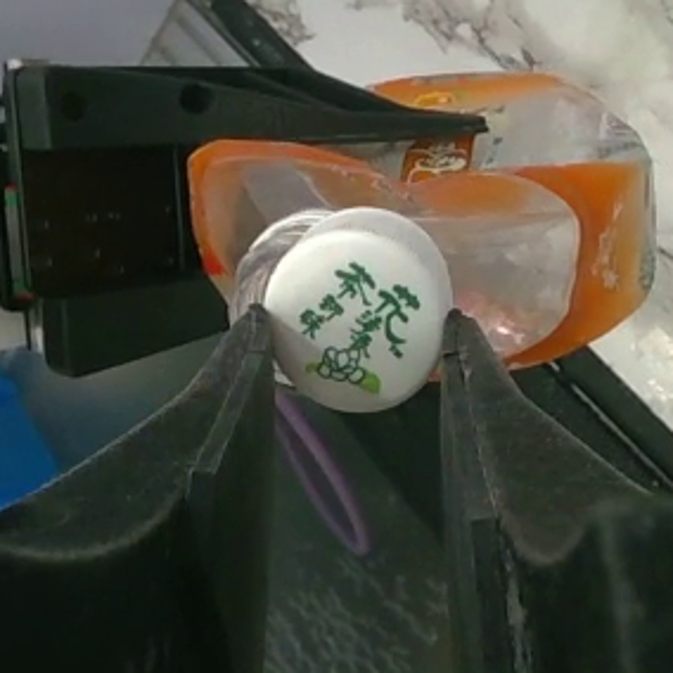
The white bottle cap at (361, 292) measures 1.1 in across.
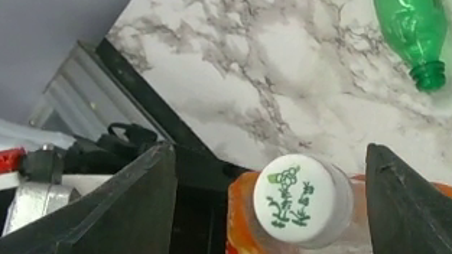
The white cap at (303, 196) measures 1.3 in across.
